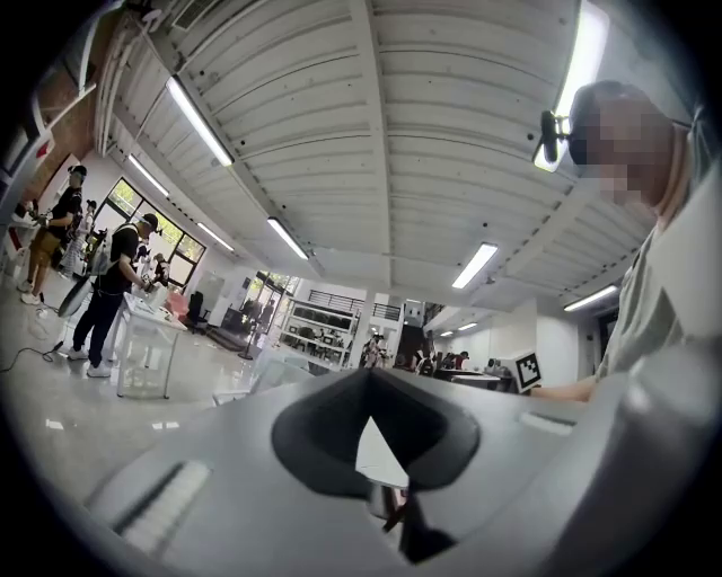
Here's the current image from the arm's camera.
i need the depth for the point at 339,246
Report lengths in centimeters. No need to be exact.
Close to 338 centimeters.
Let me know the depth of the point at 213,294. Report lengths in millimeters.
Around 4621 millimeters.
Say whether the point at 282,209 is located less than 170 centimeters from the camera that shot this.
Nope.
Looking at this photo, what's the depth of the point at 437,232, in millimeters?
Looks like 2317 millimeters.
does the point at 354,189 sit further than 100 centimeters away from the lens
Yep.
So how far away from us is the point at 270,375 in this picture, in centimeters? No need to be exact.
I'd estimate 115 centimeters.
